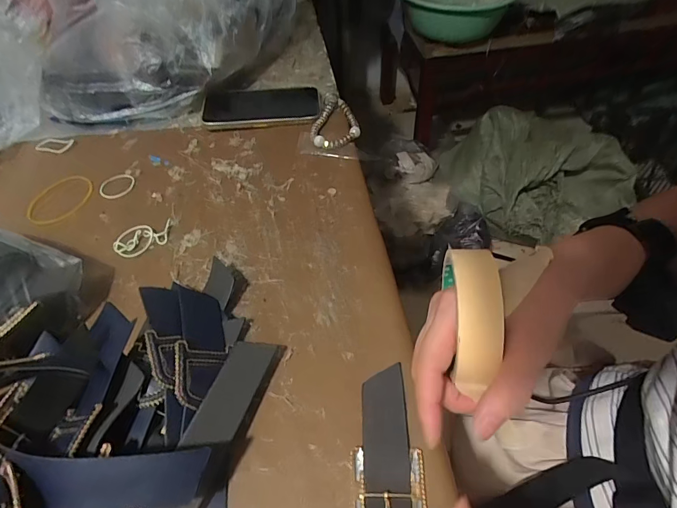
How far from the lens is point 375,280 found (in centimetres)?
36.5

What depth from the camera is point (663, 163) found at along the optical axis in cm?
147.6

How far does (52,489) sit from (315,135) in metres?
0.41

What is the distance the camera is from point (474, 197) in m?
1.19

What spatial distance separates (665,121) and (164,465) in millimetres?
1831

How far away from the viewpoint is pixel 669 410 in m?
0.30

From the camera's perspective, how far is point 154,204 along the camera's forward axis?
44.2 cm

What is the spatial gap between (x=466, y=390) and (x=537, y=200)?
1.05 metres

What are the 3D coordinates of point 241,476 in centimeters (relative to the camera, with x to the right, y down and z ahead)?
(-6.6, 15.2, 26.8)

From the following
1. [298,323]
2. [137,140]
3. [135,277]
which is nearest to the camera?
[298,323]

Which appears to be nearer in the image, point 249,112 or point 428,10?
point 249,112

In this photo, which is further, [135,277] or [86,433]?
[135,277]

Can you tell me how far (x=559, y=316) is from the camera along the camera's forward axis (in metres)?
0.24

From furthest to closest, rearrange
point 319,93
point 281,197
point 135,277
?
point 319,93 > point 281,197 > point 135,277

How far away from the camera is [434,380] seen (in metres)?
0.23

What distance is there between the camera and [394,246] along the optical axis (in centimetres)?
116.8

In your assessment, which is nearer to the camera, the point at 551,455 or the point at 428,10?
the point at 551,455

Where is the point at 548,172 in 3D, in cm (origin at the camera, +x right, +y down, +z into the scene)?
(58.8, -22.8, 110.3)

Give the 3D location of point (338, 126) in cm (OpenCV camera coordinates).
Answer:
(0.0, -16.9, 52.2)

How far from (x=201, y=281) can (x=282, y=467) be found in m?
0.18

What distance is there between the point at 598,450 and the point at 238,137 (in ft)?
1.66

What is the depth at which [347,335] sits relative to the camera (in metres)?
0.33

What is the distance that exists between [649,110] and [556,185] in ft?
1.96
